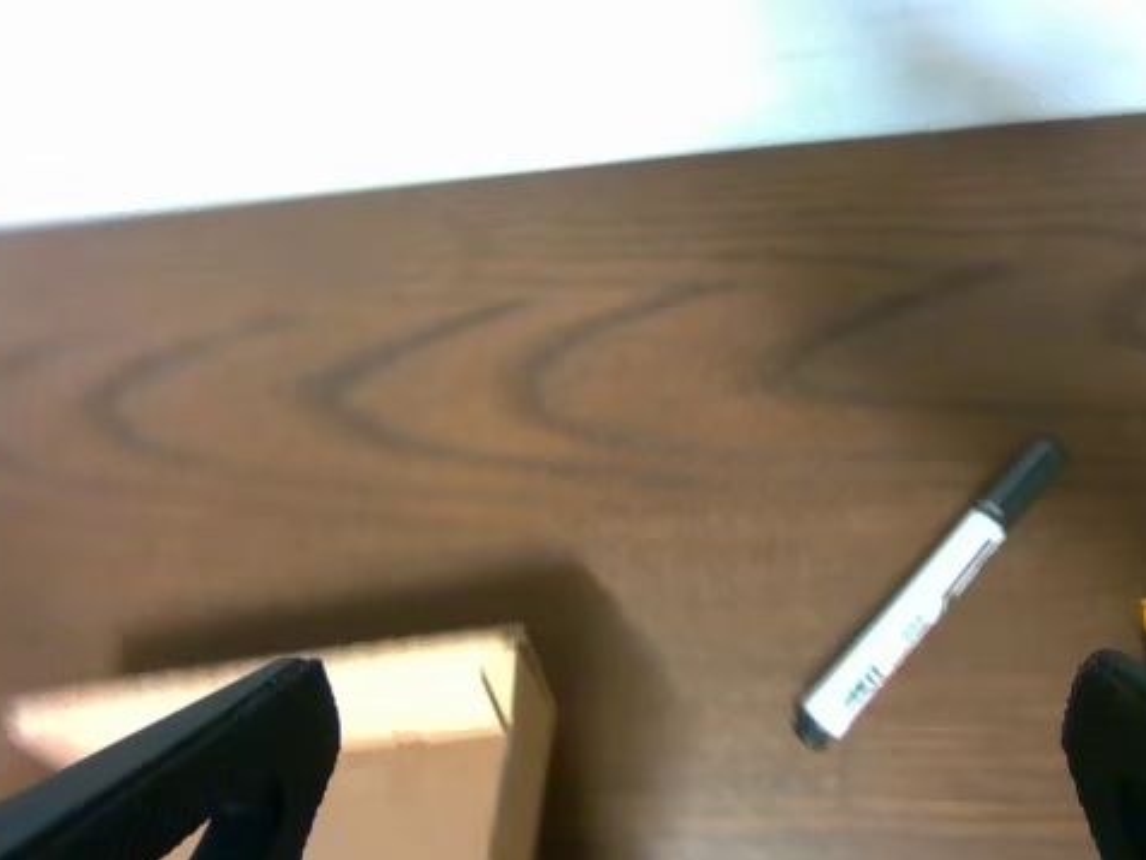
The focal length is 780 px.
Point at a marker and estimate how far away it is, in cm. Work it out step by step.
Pixel: (856, 676)
Endpoints: (803, 740), (1052, 441)
Apparent size = √((1052 - 803)² + (740 - 441)²) = 389 px
Physical size ≈ 13.8 cm
Depth = focal length · physical size / apparent size = 780 · 13.8 / 389 = 27.7 cm
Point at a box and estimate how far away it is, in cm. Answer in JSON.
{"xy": [436, 793], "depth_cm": 26.0}
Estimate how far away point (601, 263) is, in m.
0.340
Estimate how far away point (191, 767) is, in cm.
7.1
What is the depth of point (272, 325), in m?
0.356
